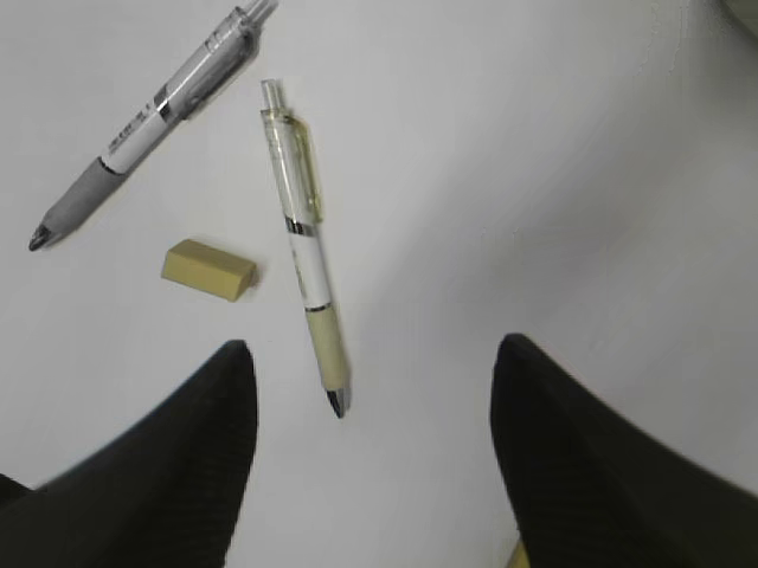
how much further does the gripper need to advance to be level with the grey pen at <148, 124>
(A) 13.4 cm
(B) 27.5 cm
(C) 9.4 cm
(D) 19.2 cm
A
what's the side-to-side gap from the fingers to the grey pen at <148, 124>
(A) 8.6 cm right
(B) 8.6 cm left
B
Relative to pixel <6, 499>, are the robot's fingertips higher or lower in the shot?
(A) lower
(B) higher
B
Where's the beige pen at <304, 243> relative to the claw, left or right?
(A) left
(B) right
A
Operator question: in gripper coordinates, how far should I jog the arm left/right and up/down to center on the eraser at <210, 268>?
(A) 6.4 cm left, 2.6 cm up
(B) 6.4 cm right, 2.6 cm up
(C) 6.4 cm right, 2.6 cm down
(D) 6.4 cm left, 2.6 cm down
D
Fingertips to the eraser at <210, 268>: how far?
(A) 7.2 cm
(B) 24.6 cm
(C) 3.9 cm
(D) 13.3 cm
D
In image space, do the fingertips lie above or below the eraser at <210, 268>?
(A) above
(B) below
B
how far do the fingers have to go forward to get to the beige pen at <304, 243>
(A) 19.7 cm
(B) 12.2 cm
B
